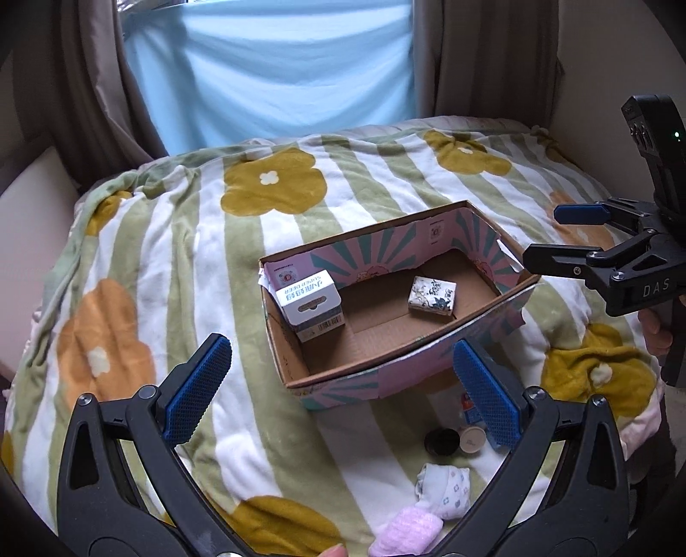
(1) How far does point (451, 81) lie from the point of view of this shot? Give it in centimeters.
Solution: 74.8 centimeters from the camera.
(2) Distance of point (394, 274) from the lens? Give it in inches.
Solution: Roughly 15.9 inches.
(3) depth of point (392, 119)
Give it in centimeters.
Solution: Around 92.6 centimeters.
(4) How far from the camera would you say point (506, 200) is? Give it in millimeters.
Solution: Maybe 504 millimeters.
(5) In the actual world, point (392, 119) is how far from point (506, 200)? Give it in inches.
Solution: roughly 24.8 inches
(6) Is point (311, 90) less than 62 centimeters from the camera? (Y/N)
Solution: N.
